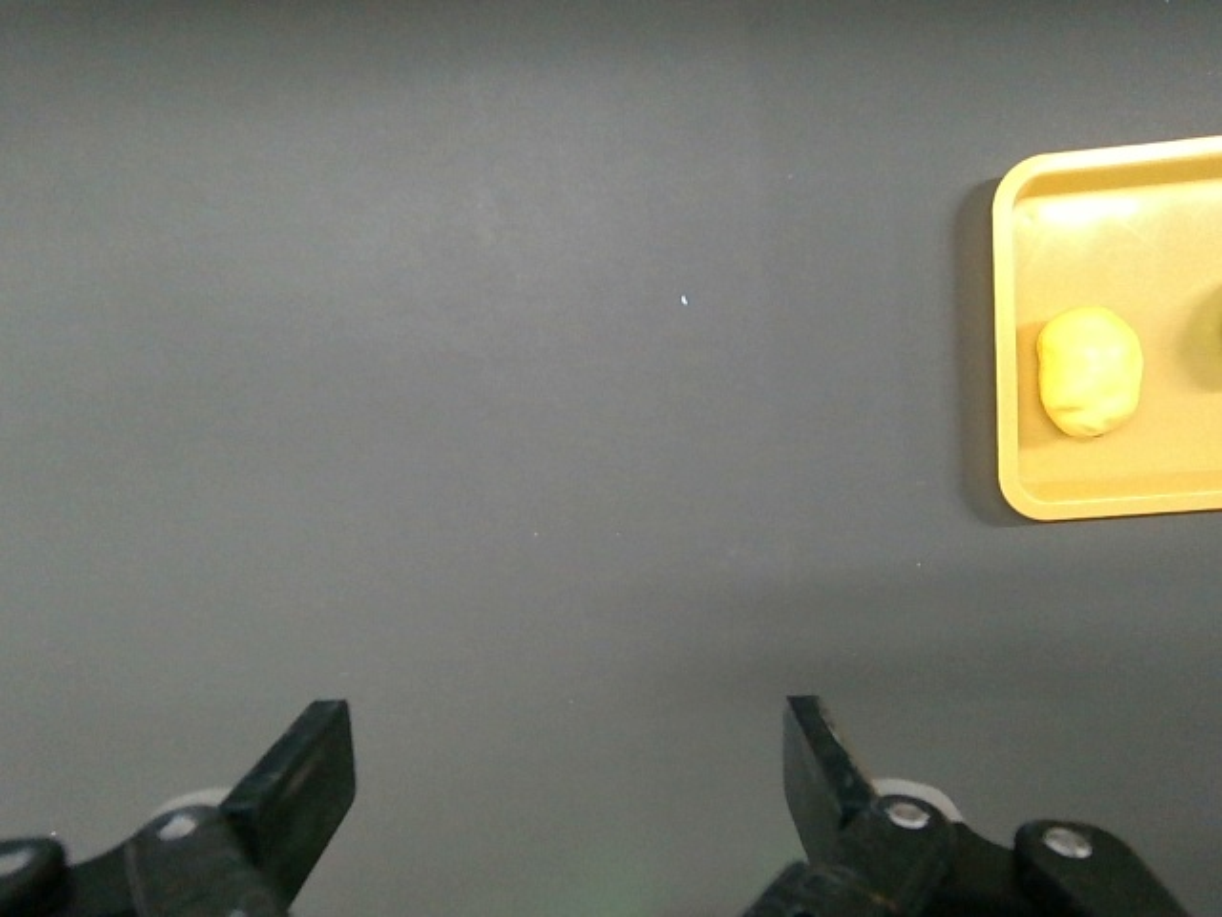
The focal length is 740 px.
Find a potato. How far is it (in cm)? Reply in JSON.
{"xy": [1089, 373], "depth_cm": 50.9}
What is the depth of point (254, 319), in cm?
59.9
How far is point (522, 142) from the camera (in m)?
0.568
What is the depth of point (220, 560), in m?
0.626
